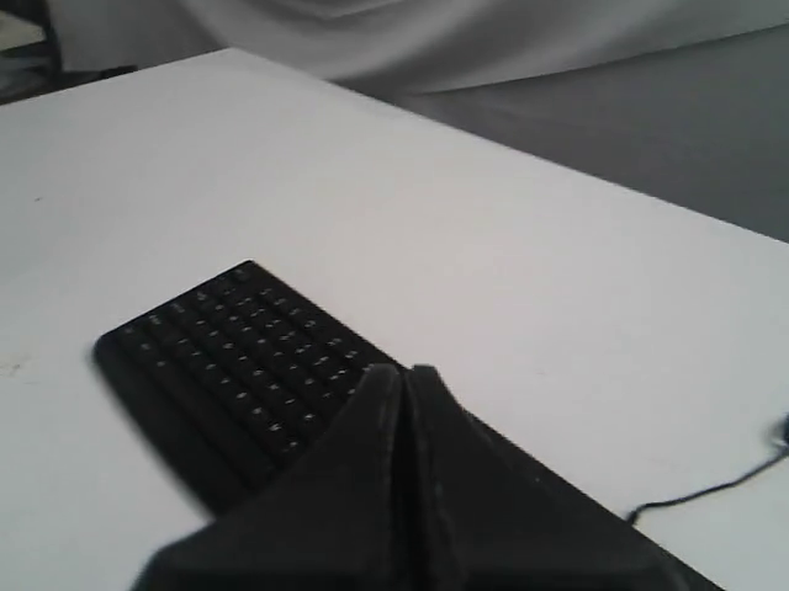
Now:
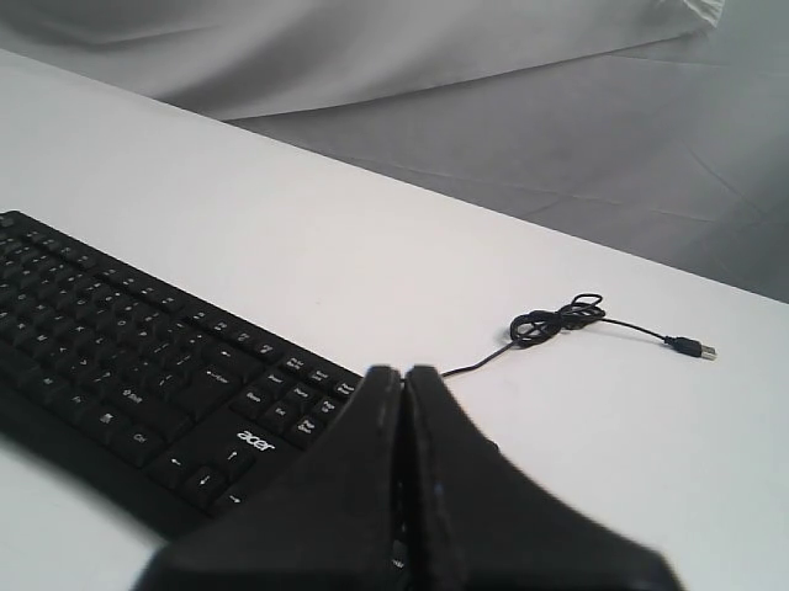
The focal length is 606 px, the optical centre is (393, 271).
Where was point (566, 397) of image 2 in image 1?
out of view
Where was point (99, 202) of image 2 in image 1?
[321, 241]
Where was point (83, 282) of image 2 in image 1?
[313, 356]
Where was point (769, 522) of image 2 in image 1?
out of view
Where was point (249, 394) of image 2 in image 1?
hidden
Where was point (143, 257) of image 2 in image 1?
[364, 312]
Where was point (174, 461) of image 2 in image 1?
out of view
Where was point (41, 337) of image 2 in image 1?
[279, 427]
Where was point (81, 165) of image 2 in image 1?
[304, 195]
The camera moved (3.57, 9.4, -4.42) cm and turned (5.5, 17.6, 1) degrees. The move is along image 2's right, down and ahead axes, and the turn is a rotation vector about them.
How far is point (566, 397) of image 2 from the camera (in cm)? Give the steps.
Same point in image 1: out of view, so can't triangulate
Depth by eye ~ 43.4 cm
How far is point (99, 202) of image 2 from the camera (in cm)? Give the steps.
Same point in image 1: (321, 241)
Lens distortion: small
With the camera's turn undone = (321, 241) rotated by (-5.5, -17.6, -1) degrees = (118, 303)
Parallax in y = 303 - 202 = 101 px
Pixels from centre = 303 - 271 = 32 px
Depth = (focal length * move down - pixels from centre * move ahead) / parallax = (606 * 9.4 - 32 * (-4.42)) / 101 = (5696.4 - (-141.44)) / 101 = 5837.84 / 101 = 57.8 cm
